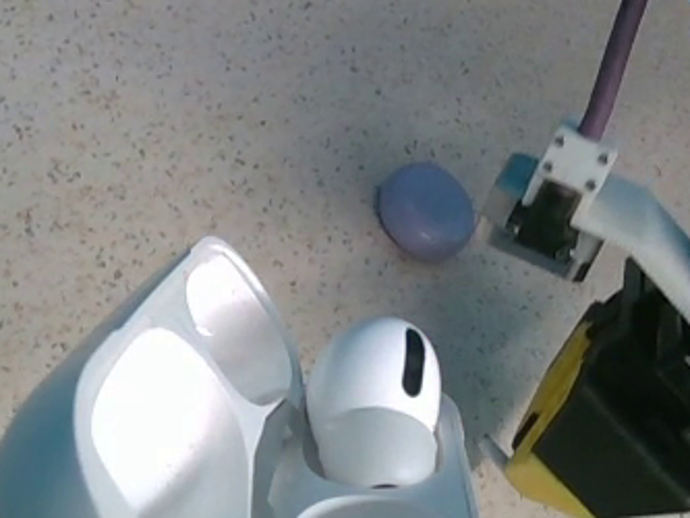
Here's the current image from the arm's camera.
[request] The lid near x=131, y=490 to the surface at x=508, y=38, how far in inches? Return JSON.
[reply] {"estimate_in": 19.6}
[request] Tell me how much more distant the surface at x=384, y=83 is than the lid near x=131, y=490. (in inches) Return JSON.
[reply] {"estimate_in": 15.0}
[request] Say how much deeper the surface at x=508, y=38 sits than the surface at x=315, y=253. (in inches) Return JSON.
[reply] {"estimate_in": 6.1}
[request] From where the camera stands, is the surface at x=405, y=94 or the surface at x=624, y=83 closer? Return JSON.
[reply] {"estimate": "surface at x=405, y=94"}
[request] If I'm looking through this camera, how far away is the surface at x=303, y=158 in inches? Return JSON.
[reply] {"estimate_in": 15.1}
[request] Measure how far the surface at x=384, y=83 and the surface at x=405, y=94 are from each other. (in inches) Return JSON.
[reply] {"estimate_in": 0.5}
[request] Depth reading at the surface at x=562, y=44 in inches? Return JSON.
[reply] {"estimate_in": 21.3}
[request] How far apart are the surface at x=624, y=83 and the surface at x=315, y=253 in real space, point to point in inches? Return JSON.
[reply] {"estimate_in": 12.1}
